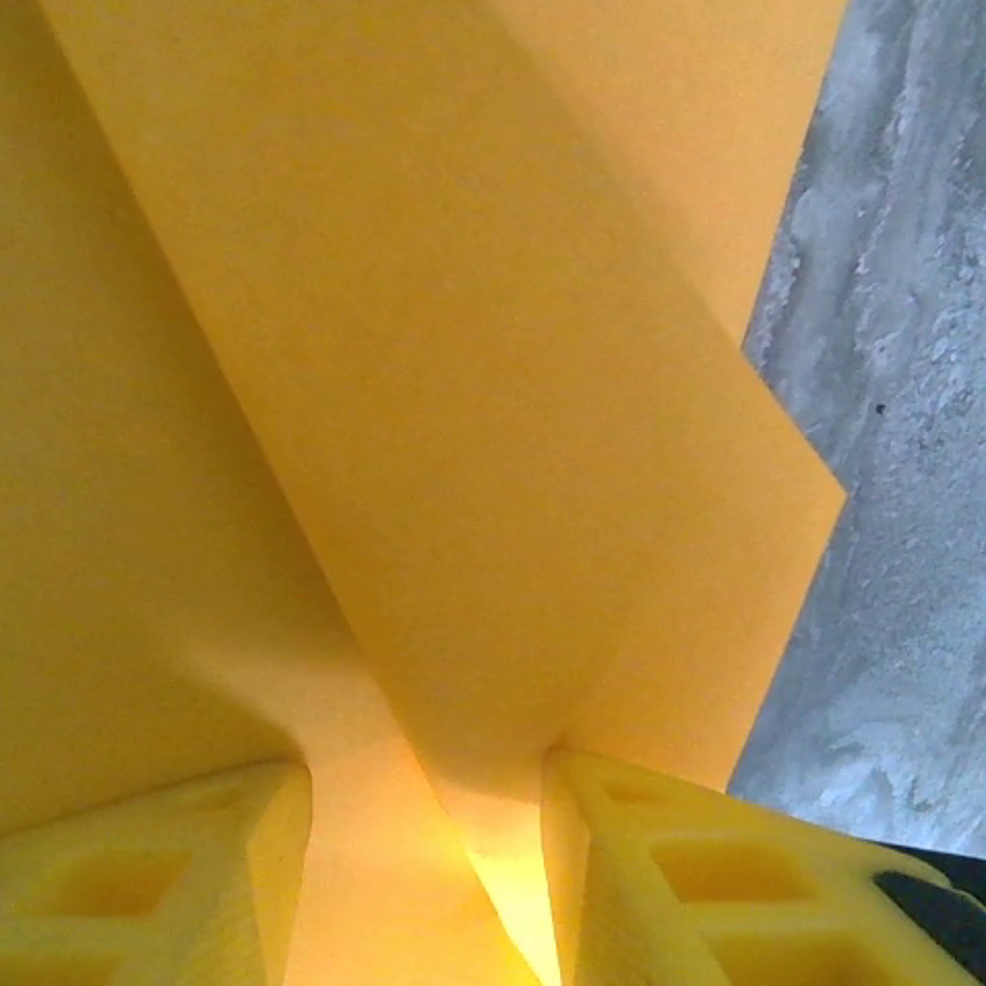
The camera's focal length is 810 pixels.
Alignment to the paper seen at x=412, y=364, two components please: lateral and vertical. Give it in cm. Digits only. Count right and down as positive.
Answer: 0.0, -5.0
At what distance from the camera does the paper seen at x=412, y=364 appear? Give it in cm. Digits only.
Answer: 7.4
